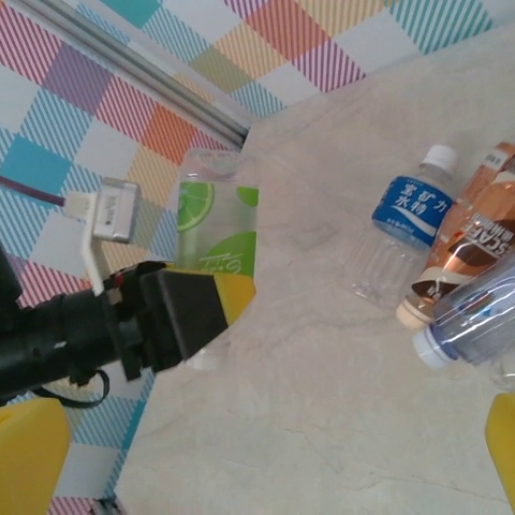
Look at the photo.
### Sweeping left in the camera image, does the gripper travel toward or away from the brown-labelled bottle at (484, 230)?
away from

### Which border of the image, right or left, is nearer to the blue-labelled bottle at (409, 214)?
right

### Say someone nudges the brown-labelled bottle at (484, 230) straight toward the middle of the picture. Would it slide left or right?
left

